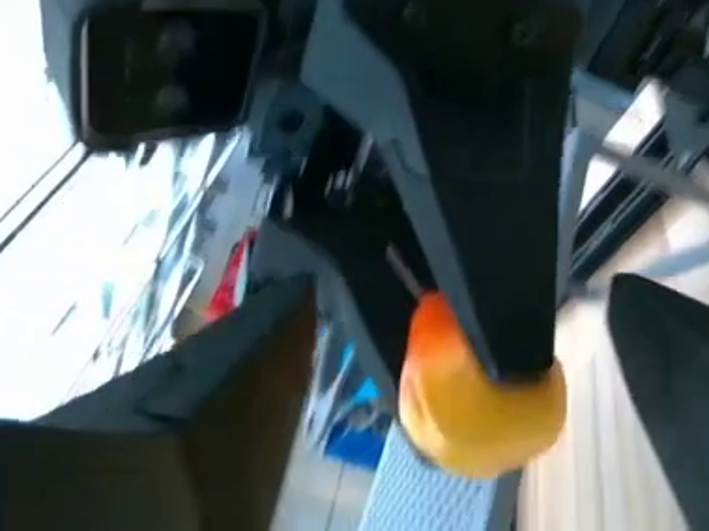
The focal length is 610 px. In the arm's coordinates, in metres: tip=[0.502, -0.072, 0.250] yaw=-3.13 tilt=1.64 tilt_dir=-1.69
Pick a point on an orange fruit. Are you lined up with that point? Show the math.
Orange fruit: at (476, 391)
Spot straight below the gripper: (468, 305)
Error right in the picture ≈ -0.011 m
Error up in the picture ≈ -0.006 m
Picture right, in the arm's axes = (cos(yaw), sin(yaw)) = (cos(-3.13), sin(-3.13)) = (-1.000, -0.012)
Picture up, in the arm's axes = (-sin(yaw), cos(yaw)) = (0.012, -1.000)
Move = error right · picture right + error up · picture up = -0.011 · (-1.000, -0.012) + (-0.006) · (0.012, -1.000) = (0.011, 0.006) m
New position = tip + move = (0.502, -0.072) + (0.011, 0.006) = (0.513, -0.066) m
Distance to move = √(0.011² + 0.006²) = 0.013 m
Lined up (within 0.02 m)? 0.013 < 0.02, so yes
